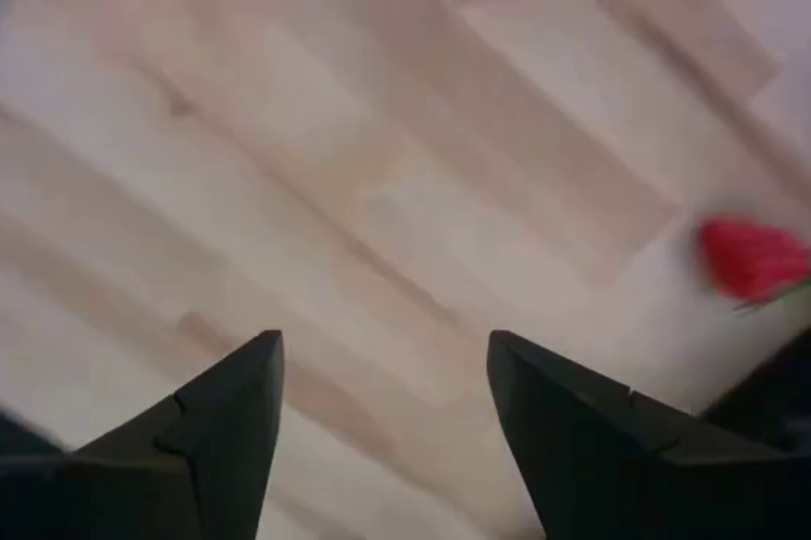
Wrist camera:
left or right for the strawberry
Right
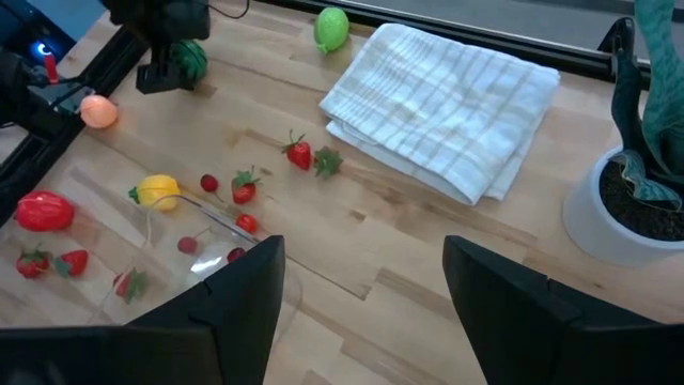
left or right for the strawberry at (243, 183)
Left
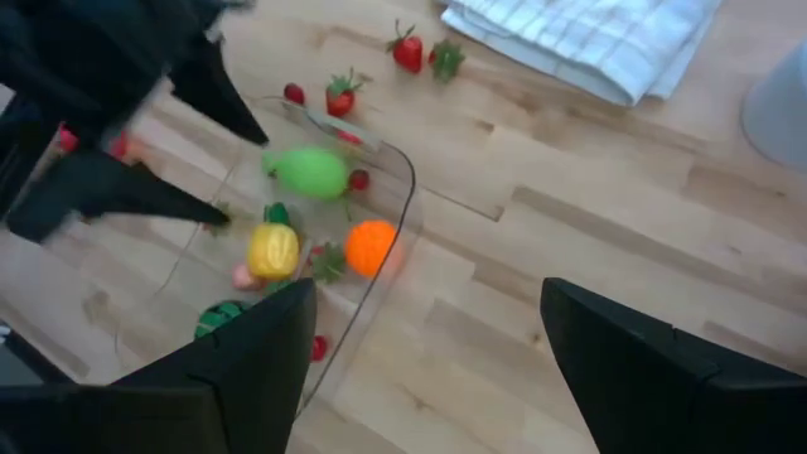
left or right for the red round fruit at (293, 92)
Left
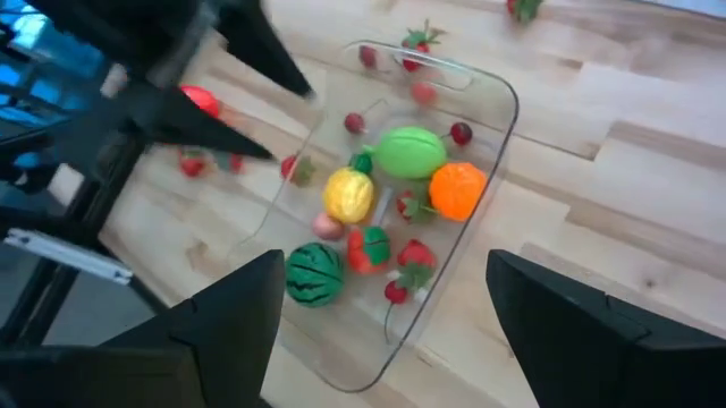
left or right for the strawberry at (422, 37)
Right
